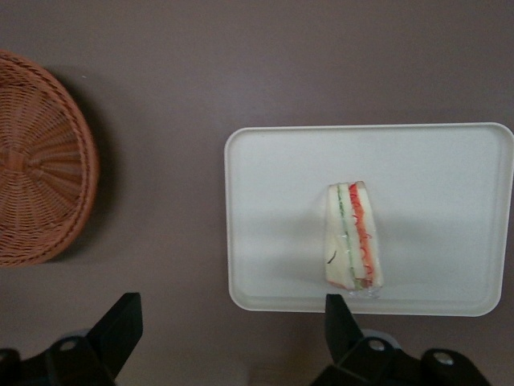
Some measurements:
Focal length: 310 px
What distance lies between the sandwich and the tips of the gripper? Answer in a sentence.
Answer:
The gap from the gripper tips to the sandwich is around 292 mm.
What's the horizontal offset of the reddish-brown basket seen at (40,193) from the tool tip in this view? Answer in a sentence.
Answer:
The side-to-side move that centers the gripper on the reddish-brown basket is 314 mm to the left.
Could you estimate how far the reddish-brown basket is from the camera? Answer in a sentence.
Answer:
Measured from the camera, the reddish-brown basket is 464 mm away.
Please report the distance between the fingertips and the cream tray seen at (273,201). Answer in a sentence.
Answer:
The Euclidean distance from the gripper fingertips to the cream tray is 287 mm.
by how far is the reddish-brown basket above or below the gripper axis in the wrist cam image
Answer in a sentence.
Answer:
In the gripper frame, the vertical correction needed to align with the reddish-brown basket is 8 mm up.
